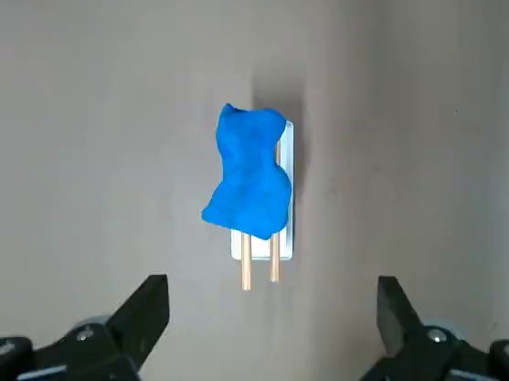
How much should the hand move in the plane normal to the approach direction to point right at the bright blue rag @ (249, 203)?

5.2 cm to the left; 3.1 cm down

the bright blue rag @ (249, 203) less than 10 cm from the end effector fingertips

no

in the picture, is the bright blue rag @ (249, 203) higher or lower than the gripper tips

higher

